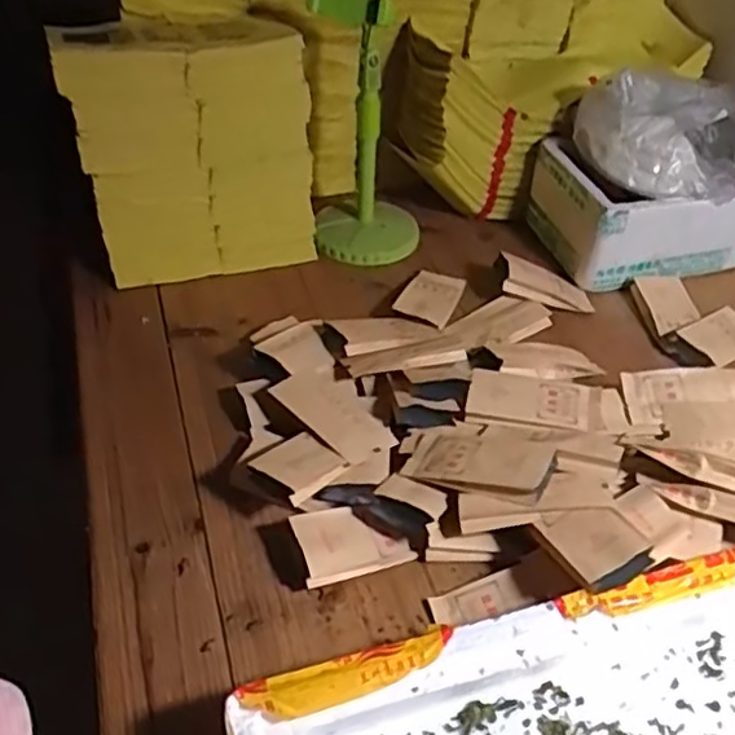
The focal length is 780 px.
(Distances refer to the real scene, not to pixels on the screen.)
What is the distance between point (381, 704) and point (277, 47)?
580 mm

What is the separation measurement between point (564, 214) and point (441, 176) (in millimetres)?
147

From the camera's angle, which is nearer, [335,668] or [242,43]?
[335,668]

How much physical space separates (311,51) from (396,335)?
0.375m

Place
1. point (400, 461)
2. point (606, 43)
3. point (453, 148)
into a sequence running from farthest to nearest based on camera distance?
point (606, 43)
point (453, 148)
point (400, 461)

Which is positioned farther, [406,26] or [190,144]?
[406,26]

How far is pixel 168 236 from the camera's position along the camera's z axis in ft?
2.751

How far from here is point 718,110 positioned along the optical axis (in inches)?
32.78

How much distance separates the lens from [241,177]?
812mm

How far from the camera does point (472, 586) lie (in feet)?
1.852

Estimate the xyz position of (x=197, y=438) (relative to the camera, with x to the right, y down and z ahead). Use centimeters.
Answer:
(-14.5, 6.0, 66.7)

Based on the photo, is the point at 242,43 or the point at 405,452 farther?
the point at 242,43

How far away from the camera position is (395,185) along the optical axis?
3.518 feet

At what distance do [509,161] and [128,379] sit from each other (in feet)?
1.683

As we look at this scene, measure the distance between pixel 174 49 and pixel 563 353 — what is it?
0.457 m

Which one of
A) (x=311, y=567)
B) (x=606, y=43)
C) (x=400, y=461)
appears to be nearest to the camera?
(x=311, y=567)

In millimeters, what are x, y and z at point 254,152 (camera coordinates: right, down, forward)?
(-115, -219, 796)

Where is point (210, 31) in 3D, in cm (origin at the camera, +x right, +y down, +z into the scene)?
(-15.1, -32.2, 75.3)

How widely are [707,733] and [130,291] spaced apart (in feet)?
2.146

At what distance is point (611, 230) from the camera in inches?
31.79

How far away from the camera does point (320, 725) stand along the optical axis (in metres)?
0.452

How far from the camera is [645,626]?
508 mm

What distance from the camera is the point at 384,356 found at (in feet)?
2.385
